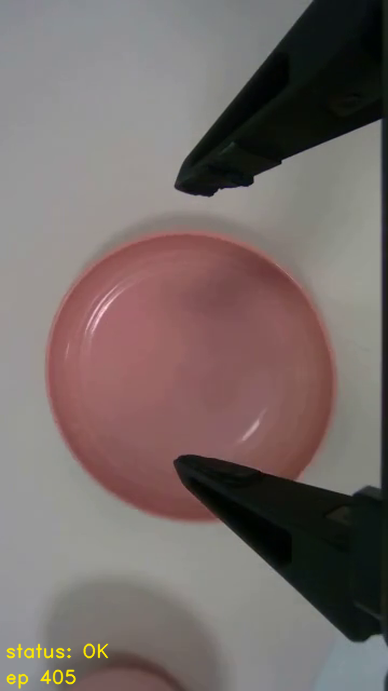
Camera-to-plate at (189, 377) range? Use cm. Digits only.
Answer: 22.3
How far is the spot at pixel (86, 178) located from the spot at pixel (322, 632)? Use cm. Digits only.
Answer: 32.9
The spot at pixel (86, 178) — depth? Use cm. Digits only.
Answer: 21.3
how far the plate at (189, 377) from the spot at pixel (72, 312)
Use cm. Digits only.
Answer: 8.2
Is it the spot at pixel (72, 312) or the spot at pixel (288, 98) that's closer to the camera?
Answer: spot at pixel (288, 98)
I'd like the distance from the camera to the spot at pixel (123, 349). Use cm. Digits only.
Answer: 22.1
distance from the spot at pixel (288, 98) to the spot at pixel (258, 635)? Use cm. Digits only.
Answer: 30.3
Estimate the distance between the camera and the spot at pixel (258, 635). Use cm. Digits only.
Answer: 24.3
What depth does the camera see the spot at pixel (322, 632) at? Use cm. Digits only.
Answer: 23.3
